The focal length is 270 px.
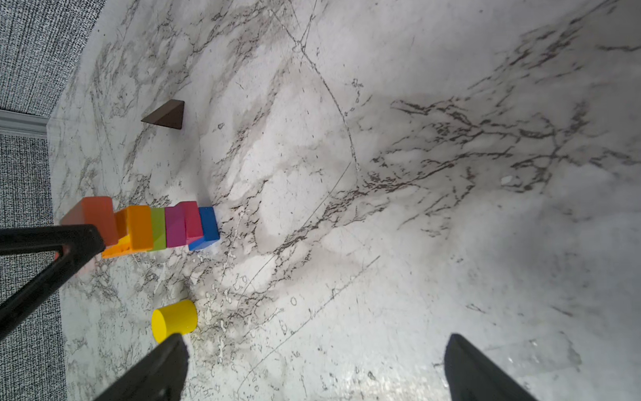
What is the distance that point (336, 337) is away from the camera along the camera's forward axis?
0.170m

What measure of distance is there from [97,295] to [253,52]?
1.528 ft

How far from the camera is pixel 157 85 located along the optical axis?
0.998ft

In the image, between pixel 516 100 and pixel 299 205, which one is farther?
pixel 299 205

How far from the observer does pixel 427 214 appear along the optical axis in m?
0.138

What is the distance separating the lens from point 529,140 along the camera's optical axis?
0.371 ft

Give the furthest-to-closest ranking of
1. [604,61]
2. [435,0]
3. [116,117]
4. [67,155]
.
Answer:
[67,155], [116,117], [435,0], [604,61]

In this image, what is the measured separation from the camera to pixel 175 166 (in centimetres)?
28.3

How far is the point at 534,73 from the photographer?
112mm

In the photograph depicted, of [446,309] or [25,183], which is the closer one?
[446,309]

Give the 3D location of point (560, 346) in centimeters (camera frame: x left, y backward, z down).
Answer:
(-9.7, -10.9, 5.6)

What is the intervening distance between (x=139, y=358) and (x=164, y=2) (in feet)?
1.334

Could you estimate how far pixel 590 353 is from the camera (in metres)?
0.104

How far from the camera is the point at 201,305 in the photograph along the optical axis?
10.18 inches

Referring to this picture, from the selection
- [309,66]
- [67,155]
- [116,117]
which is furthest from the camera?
[67,155]

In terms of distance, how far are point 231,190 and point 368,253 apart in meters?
0.132

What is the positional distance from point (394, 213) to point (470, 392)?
8.1cm

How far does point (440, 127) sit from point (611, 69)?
6.0 cm

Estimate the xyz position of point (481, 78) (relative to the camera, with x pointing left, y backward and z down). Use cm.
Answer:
(-7.4, -12.3, -5.3)

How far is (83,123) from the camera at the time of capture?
468 mm

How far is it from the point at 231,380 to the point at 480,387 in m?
0.223

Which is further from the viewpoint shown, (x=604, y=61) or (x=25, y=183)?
(x=25, y=183)

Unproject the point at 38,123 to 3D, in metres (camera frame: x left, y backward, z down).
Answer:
(0.712, -0.658, -0.181)
